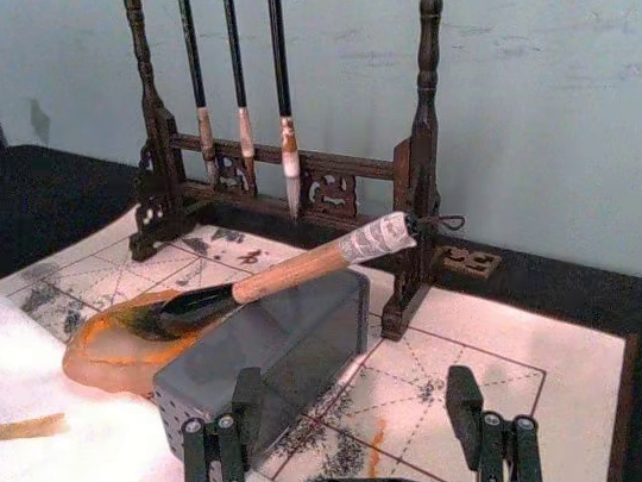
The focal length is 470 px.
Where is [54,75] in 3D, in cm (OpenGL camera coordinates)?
(-40.5, 25.1, -71.1)

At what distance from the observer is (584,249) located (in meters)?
0.382

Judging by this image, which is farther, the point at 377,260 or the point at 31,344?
the point at 377,260

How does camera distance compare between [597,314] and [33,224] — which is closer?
[597,314]

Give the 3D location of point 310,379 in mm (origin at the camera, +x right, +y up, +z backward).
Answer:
(-5, -77, -262)

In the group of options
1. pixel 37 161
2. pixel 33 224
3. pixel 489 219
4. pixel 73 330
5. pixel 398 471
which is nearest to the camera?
pixel 398 471

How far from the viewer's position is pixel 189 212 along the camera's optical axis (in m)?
0.466

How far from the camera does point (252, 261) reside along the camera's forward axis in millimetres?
426

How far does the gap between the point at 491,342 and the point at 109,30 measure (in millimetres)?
586

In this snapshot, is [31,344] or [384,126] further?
[384,126]

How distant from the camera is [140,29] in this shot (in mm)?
378

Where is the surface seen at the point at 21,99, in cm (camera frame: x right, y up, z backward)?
(-50.5, 24.0, -79.5)

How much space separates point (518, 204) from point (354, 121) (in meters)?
0.170

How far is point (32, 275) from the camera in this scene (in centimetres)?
43.7

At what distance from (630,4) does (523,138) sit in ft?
0.365

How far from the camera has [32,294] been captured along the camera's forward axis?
1.340 feet

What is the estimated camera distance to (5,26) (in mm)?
721

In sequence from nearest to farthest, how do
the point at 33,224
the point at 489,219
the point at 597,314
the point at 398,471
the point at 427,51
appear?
the point at 398,471
the point at 427,51
the point at 597,314
the point at 489,219
the point at 33,224

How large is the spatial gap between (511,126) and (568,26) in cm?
8.1

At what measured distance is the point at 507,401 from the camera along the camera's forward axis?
10.49 inches

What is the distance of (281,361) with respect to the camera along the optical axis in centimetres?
23.1

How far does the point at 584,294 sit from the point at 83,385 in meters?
0.354

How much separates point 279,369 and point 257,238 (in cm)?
24.1
